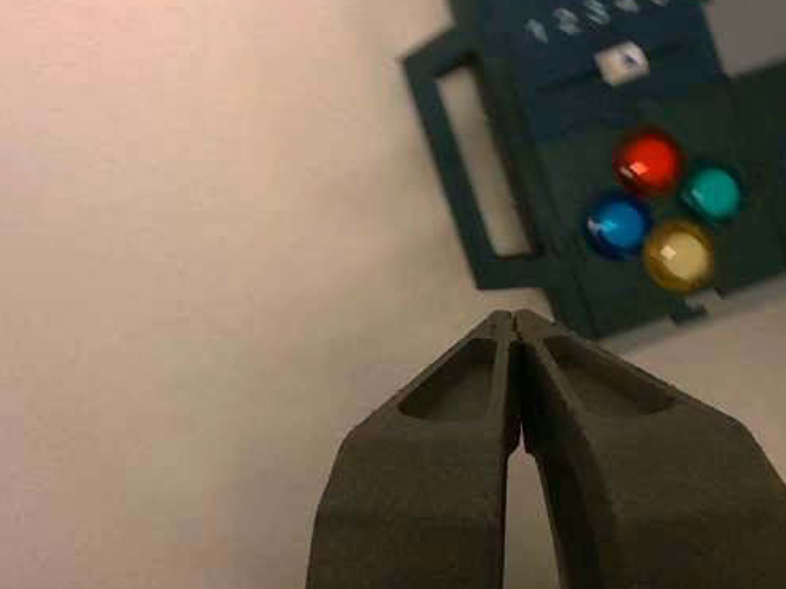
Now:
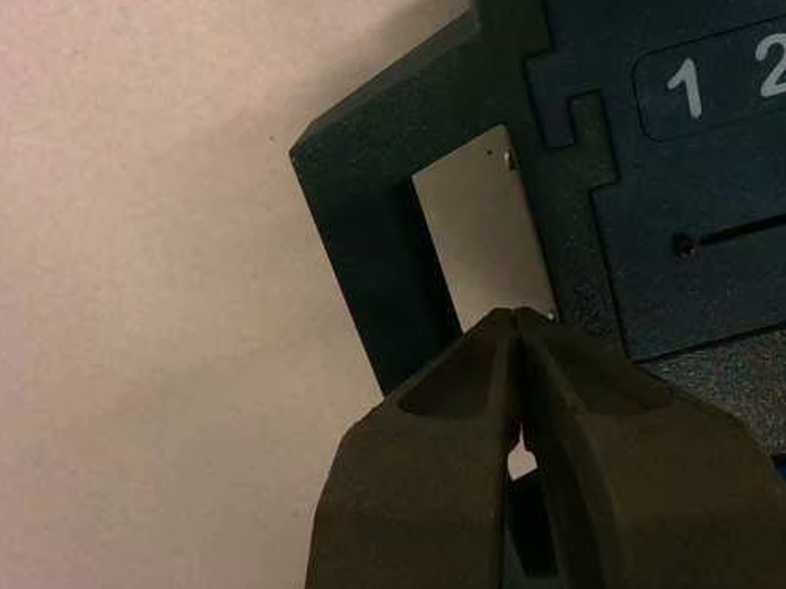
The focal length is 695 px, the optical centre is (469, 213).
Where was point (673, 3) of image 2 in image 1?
[527, 2]
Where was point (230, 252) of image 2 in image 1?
[348, 191]
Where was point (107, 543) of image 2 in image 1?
[258, 394]
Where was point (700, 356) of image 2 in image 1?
[560, 136]
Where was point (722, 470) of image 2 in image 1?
on the gripper
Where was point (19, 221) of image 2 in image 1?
[243, 177]
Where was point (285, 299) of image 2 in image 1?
[375, 218]
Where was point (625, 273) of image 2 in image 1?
[525, 100]
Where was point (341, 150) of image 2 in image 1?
[420, 55]
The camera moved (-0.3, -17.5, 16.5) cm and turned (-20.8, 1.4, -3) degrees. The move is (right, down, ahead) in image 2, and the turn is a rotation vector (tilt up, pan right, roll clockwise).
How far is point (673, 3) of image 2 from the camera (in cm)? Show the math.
Match in image 1: (527, 2)
Lens distortion: small
Corrected for the turn = (527, 2) rotated by (20.8, -1.4, 3) degrees = (541, -319)
Shift in y = -319 - 3 = -322 px
Pixels from centre = -319 - 213 = -532 px
Depth = (focal length × move down - pixels from centre × move ahead) / shift = (695 × (-17.5) - (-532) × 16.5) / (-322) = (-12162.5 - (-8778)) / (-322) = -3384.5 / (-322) = 10.5 cm
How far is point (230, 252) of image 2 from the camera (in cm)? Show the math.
Match in image 1: (348, 191)
Lens distortion: small
Corrected for the turn = (348, 191) rotated by (20.8, -1.4, 3) degrees = (328, -85)
Shift in y = -85 - 252 = -337 px
Pixels from centre = -85 - 213 = -298 px
Depth = (focal length × move down - pixels from centre × move ahead) / shift = (695 × (-17.5) - (-298) × 16.5) / (-337) = (-12162.5 - (-4917)) / (-337) = -7245.5 / (-337) = 21.5 cm
